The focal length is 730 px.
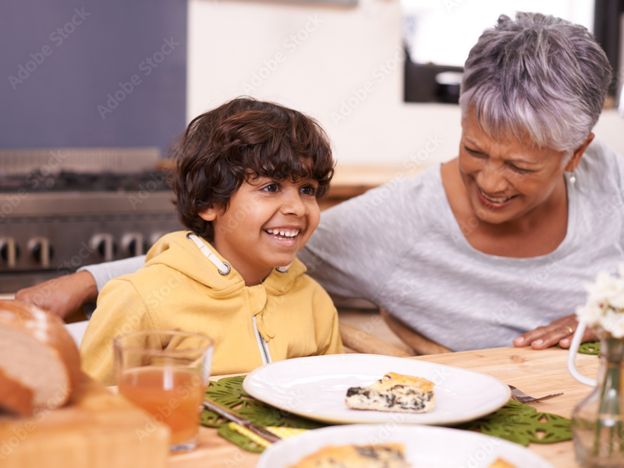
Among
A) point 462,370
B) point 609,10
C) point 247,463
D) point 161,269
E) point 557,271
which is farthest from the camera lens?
point 609,10

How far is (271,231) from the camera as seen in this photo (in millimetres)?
1280

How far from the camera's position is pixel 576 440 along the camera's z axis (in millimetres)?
712

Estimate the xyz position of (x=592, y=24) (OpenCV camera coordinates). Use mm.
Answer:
(1422, -1062, 3670)

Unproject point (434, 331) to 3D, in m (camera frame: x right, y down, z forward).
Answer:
(0.26, 0.21, 1.57)

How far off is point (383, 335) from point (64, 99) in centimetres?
153

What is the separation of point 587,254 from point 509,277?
0.18 meters

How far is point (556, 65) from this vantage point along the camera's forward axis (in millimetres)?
1339

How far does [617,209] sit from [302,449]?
1.17 m

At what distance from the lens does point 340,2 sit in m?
3.23

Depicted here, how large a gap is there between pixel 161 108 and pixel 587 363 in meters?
2.23

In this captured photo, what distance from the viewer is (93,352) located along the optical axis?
1.12m

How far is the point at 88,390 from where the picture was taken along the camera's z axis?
68 cm

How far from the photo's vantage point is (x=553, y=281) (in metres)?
1.54

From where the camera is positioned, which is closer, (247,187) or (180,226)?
(247,187)

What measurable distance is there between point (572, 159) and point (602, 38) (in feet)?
8.32

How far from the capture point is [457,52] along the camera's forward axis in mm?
3530

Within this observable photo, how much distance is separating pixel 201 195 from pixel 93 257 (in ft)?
3.41

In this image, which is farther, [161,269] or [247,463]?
[161,269]

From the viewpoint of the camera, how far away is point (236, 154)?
127 cm

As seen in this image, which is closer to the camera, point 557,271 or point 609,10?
point 557,271

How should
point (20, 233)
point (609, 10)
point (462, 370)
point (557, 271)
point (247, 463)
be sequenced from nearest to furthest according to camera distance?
point (247, 463), point (462, 370), point (557, 271), point (20, 233), point (609, 10)

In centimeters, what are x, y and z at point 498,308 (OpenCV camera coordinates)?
(40, 16, 155)
